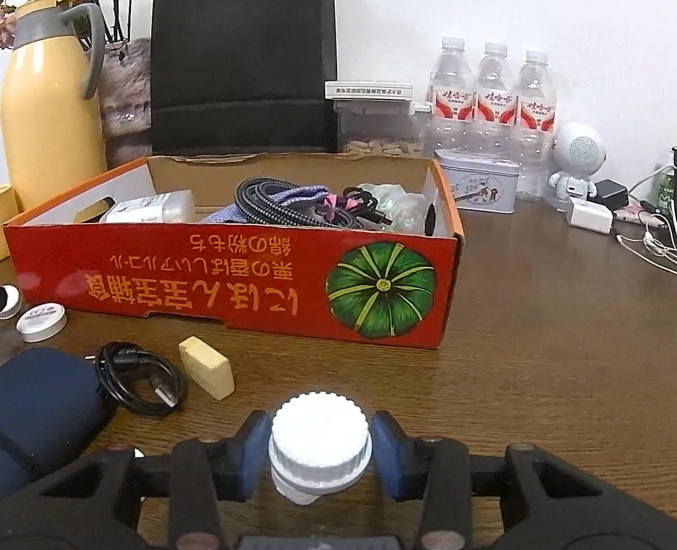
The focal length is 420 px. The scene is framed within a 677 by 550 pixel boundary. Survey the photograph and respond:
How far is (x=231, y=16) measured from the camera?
1.501ft

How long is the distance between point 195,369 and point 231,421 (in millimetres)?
33

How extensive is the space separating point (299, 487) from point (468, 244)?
31.6 centimetres

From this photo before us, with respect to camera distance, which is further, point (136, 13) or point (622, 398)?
point (136, 13)

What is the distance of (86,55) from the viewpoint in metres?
0.42

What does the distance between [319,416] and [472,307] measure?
0.594ft

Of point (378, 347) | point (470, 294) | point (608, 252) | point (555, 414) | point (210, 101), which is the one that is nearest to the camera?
point (555, 414)

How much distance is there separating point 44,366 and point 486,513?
215mm

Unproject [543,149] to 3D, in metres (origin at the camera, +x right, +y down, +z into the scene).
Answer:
(0.292, -0.185, 0.531)

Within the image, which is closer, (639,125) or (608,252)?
(608,252)

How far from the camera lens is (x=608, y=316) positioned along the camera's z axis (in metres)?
0.28

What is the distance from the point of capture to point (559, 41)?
0.49m

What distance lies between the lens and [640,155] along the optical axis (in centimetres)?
53.8

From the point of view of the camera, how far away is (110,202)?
0.38 meters

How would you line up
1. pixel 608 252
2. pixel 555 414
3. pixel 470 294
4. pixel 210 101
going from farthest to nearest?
pixel 210 101 > pixel 608 252 > pixel 470 294 > pixel 555 414

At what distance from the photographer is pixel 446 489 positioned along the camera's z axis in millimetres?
70

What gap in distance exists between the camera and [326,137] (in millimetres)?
505

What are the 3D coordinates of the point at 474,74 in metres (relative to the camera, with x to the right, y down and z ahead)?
(0.193, -0.288, 0.527)

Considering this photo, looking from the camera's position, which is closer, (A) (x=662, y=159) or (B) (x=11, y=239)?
(B) (x=11, y=239)

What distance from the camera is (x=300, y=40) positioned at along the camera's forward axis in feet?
1.49

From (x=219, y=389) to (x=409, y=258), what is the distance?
0.12 m

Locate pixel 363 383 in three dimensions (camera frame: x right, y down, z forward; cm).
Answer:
(1.3, 5.5, 21.0)

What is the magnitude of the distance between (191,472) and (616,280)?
1.303ft
